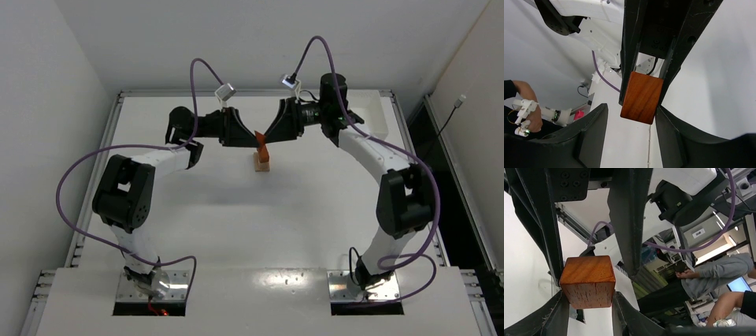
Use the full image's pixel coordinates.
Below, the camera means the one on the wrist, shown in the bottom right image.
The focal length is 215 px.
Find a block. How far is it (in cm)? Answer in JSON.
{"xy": [587, 282], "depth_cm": 12.1}
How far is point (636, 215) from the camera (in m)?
0.14
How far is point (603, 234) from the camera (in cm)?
104.0
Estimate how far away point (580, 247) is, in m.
0.86
